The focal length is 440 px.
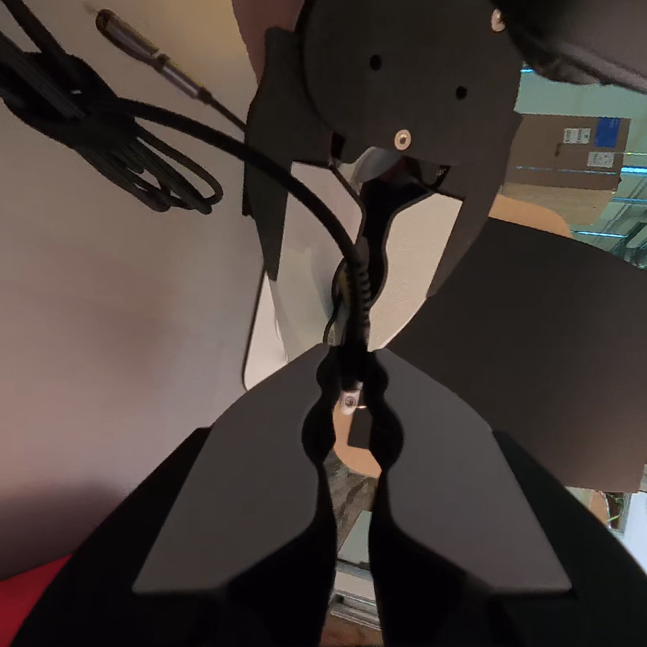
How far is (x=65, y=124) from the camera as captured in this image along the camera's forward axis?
144mm

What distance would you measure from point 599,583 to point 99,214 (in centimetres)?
34.4

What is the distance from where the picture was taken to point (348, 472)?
13.323 ft

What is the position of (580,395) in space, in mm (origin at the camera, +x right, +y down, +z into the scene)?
(321, 93, 507)

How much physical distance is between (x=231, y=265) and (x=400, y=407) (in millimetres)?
398

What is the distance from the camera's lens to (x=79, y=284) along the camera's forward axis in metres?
0.31

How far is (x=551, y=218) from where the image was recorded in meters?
0.51

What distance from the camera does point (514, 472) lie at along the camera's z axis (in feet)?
0.26

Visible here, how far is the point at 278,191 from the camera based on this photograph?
0.492ft

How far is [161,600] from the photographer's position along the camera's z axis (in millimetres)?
60

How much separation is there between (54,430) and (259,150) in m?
0.26

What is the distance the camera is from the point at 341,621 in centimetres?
267.6

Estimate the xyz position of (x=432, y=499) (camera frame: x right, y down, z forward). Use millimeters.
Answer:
(20, 32, 74)

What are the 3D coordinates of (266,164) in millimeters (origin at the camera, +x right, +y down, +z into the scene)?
(-16, -47, 144)

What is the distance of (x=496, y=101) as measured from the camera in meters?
0.15
